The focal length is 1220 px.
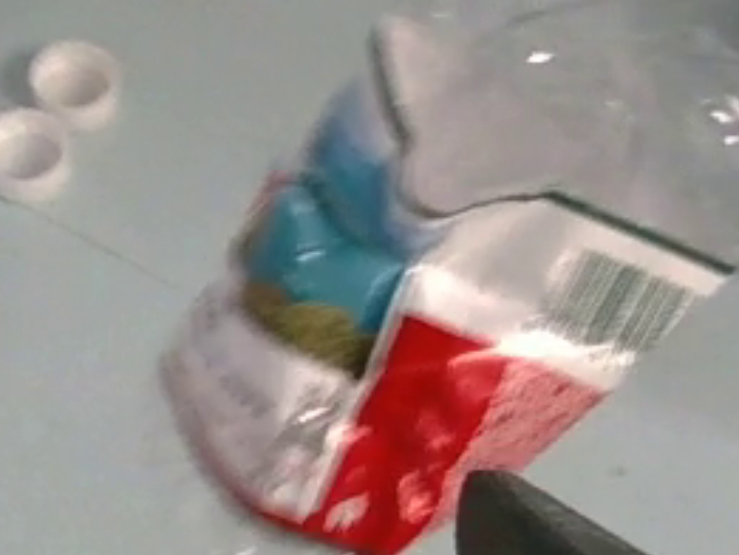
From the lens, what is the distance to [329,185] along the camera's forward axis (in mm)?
175

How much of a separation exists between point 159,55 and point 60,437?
0.516ft

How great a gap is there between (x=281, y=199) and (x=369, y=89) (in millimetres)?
20

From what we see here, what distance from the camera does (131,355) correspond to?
0.387m

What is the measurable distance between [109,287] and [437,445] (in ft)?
0.768

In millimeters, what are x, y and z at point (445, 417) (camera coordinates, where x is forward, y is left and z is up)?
(185, -10, -21)

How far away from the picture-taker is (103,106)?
425mm

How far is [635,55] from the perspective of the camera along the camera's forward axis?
0.549 ft

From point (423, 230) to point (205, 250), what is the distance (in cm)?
24.8

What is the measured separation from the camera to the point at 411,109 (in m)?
0.170

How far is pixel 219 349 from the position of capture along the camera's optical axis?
18.5 centimetres

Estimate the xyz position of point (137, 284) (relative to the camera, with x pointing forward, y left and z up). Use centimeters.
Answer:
(40.0, 7.8, -0.2)

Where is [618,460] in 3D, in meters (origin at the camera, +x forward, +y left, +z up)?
(0.396, -0.075, -0.058)

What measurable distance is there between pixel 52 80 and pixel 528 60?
29.9 cm

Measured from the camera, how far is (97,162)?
422mm

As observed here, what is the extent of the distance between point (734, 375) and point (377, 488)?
0.261m

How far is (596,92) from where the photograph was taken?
169 mm

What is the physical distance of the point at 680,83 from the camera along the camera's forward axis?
0.168 meters
